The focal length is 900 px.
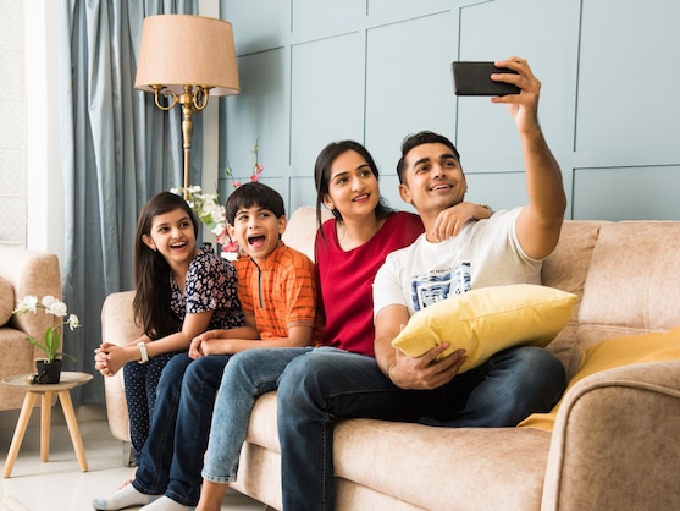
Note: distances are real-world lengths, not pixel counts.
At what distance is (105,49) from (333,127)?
3.63ft

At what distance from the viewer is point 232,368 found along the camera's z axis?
2.30 meters

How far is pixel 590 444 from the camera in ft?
4.66

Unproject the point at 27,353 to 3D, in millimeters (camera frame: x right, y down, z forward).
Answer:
(-1140, 358, 3275)

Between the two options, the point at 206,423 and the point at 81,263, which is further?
the point at 81,263

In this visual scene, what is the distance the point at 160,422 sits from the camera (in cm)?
253

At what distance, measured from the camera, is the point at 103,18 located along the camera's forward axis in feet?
12.9

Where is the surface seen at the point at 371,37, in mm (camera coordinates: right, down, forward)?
(122, -839, 3451)

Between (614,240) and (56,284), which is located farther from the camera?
(56,284)

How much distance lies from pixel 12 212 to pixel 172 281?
155 cm

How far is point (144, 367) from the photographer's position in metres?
2.80

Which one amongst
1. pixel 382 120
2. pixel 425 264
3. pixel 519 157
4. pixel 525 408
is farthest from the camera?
pixel 382 120

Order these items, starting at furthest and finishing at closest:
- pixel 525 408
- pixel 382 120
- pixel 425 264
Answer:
pixel 382 120
pixel 425 264
pixel 525 408

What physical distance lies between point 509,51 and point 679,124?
651 mm

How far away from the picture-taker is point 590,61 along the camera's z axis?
8.66ft

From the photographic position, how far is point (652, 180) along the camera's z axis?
251cm

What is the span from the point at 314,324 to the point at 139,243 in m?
0.68

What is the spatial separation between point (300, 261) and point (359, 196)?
322mm

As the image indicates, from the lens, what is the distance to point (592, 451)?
142cm

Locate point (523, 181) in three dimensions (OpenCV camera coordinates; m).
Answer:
(0.59, -0.24, 2.86)

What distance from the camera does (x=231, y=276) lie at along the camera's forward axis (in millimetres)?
2780

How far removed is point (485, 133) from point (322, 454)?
4.56ft
